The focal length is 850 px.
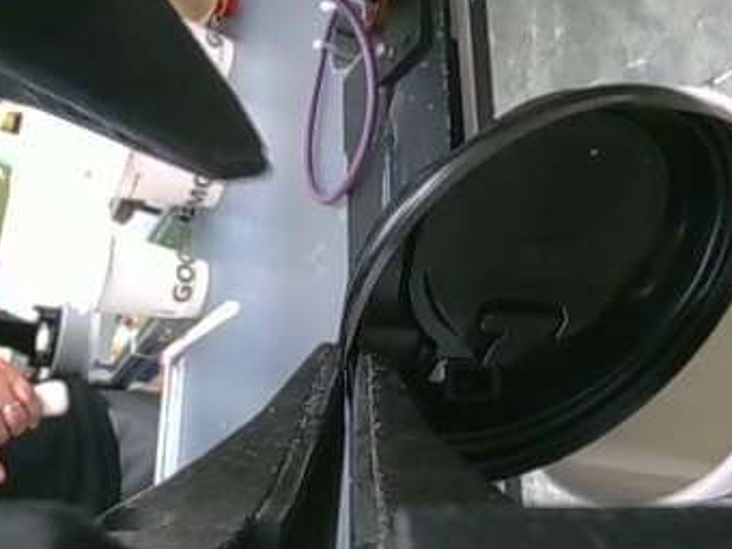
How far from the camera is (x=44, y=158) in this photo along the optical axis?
2.54 m

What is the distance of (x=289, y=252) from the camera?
2.185 feet

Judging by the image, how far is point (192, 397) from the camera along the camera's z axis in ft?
2.75

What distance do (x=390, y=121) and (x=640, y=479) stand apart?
40.1 centimetres

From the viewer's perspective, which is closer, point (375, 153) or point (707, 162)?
point (707, 162)

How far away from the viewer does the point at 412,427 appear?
0.10m

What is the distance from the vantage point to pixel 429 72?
51.1 cm

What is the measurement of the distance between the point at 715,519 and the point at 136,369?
1.06 meters

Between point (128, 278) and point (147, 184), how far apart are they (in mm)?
96

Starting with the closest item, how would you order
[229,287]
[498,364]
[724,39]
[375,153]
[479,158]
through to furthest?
1. [479,158]
2. [498,364]
3. [724,39]
4. [375,153]
5. [229,287]

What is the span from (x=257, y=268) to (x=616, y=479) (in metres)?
0.58

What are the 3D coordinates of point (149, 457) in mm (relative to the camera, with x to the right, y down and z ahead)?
(-263, 223, 1038)

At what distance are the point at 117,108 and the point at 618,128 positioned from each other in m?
0.09

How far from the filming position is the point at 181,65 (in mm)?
170

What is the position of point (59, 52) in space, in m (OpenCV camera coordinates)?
(-0.057, -0.042, 0.158)

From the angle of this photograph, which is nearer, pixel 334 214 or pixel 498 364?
pixel 498 364

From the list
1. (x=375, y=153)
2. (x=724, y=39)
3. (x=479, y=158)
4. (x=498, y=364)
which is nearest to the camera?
(x=479, y=158)

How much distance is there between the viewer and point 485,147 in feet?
0.48

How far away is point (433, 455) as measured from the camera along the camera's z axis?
95 mm

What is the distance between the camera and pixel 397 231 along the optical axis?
0.480ft

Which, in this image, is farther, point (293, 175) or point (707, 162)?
point (293, 175)

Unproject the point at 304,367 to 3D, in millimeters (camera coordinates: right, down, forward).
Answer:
(-10, 15, 138)

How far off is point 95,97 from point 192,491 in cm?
9.3
